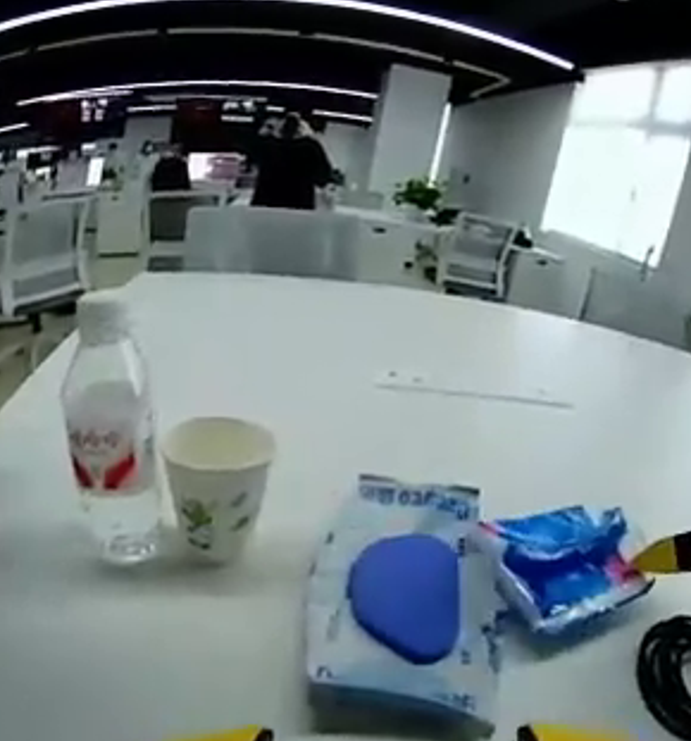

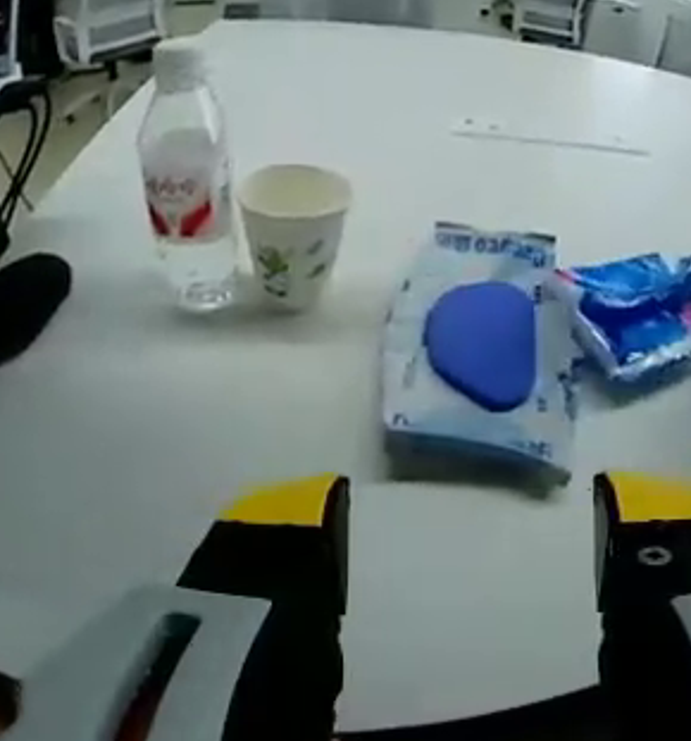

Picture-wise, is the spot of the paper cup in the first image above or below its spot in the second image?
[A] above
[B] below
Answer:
B
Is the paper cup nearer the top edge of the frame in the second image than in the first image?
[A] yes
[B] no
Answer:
A
